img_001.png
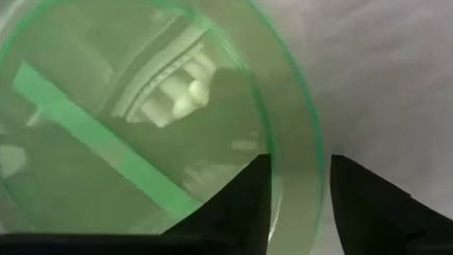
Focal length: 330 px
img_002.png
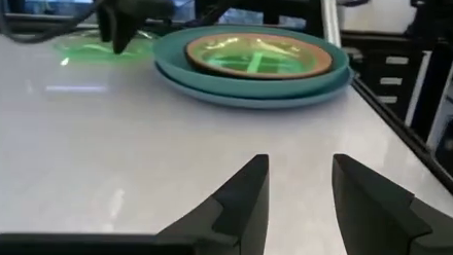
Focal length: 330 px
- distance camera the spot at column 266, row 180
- 0.086 meters
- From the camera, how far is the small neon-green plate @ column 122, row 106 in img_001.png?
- 0.134 meters
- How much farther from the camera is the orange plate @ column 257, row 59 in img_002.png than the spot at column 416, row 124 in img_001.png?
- 0.368 meters
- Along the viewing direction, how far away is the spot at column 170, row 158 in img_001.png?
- 0.133 meters
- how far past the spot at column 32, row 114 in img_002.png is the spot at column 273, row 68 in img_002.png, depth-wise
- 0.074 meters
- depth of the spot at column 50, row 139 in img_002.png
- 0.336 meters
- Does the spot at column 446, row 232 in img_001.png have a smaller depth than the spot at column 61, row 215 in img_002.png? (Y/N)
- Y
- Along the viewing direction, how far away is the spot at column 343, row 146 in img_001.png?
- 0.112 meters
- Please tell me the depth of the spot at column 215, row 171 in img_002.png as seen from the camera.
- 0.298 meters
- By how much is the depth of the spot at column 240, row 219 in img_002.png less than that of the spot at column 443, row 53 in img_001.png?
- 0.029 meters
